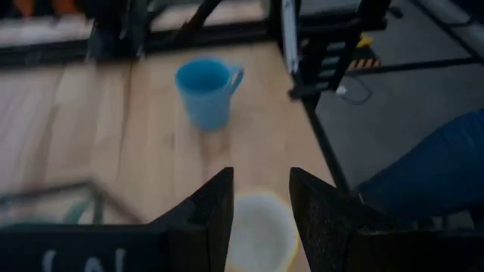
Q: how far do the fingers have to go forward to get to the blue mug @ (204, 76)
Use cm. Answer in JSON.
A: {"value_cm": 32.9}
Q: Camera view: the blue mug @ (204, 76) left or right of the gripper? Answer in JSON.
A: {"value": "left"}
